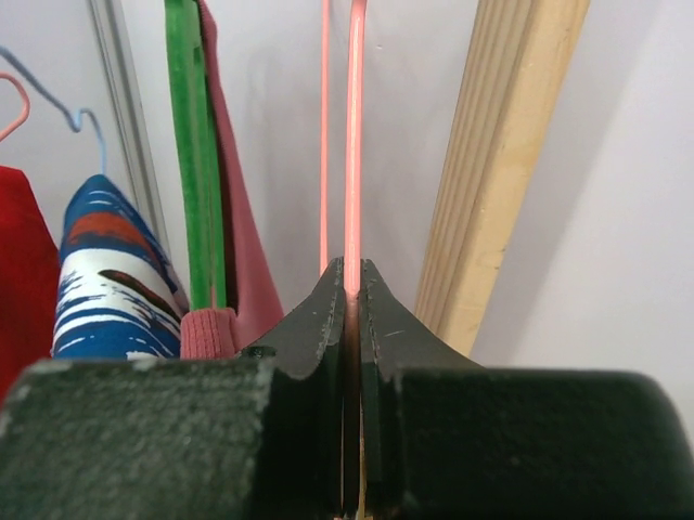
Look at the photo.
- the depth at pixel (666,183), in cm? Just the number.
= 22.9
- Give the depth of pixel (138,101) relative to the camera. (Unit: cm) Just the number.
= 58.2
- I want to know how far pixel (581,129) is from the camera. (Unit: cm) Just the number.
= 24.4
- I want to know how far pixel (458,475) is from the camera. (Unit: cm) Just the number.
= 3.7
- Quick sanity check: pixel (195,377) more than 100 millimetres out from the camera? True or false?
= False.
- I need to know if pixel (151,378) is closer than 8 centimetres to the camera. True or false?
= True.
